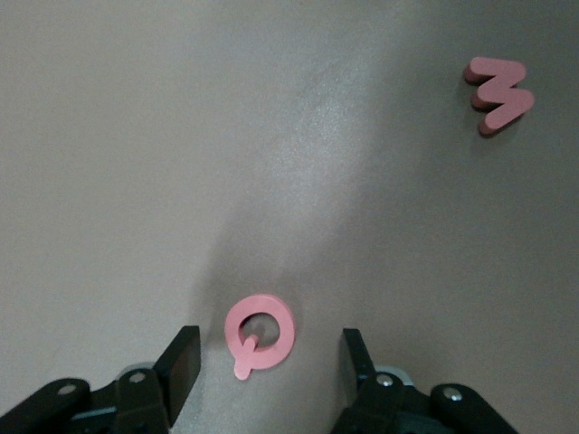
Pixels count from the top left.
- open gripper how much for the pink q-shaped letter at [250, 356]? Roughly is fine.
- Around 3 cm, I'd say.
